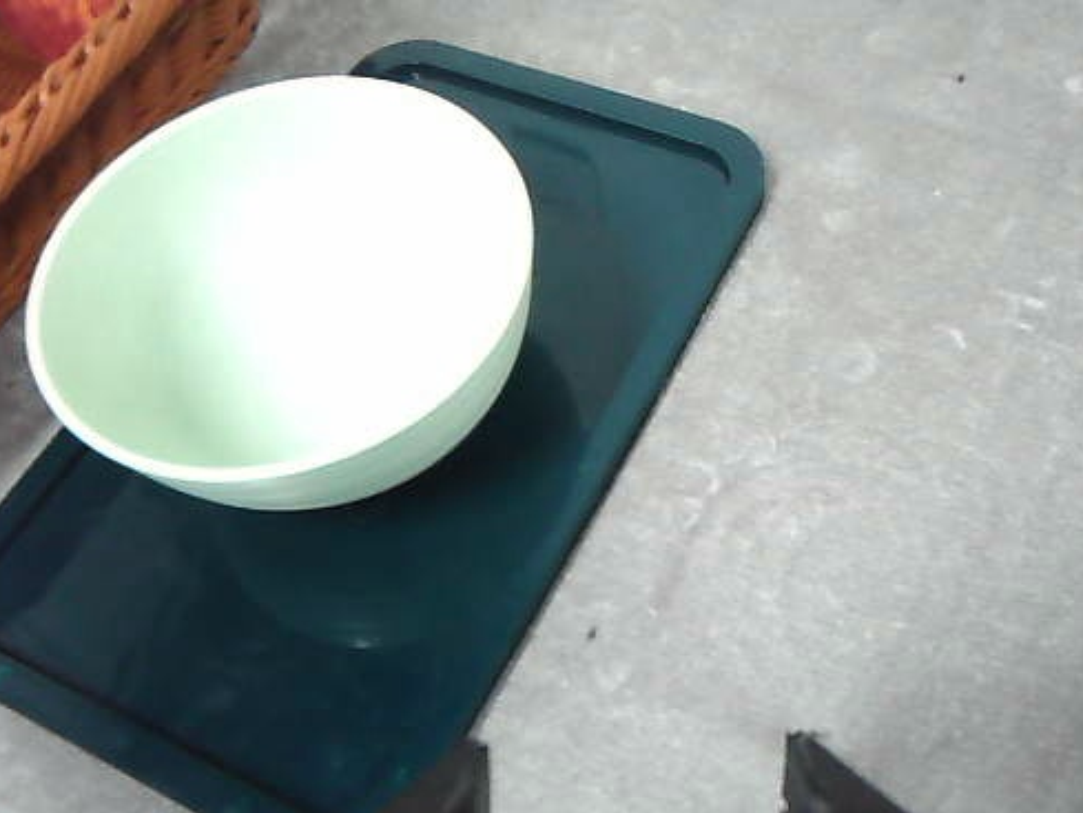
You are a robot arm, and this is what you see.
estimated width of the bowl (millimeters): 134
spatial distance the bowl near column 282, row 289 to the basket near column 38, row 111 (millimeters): 85
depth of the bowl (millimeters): 313
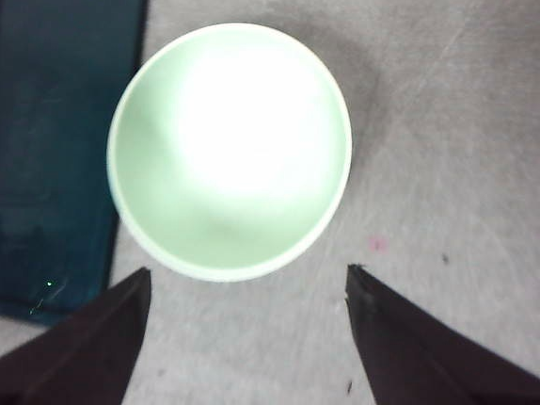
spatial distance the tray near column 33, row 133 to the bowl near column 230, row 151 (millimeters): 154
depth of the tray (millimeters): 320
